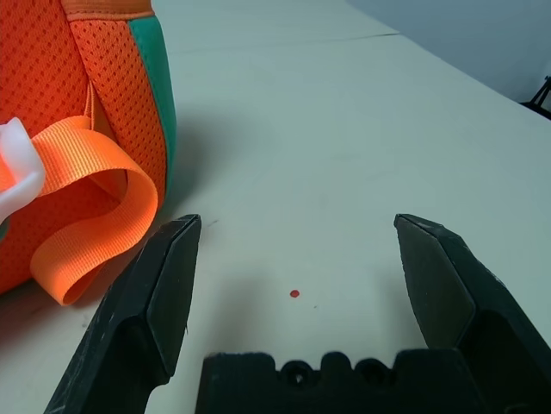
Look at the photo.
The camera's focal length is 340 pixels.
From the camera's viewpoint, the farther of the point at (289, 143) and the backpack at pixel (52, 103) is the point at (289, 143).
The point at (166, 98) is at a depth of 17.9 centimetres.
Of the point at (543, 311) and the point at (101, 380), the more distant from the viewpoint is the point at (543, 311).
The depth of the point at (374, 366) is 6.2 centimetres.
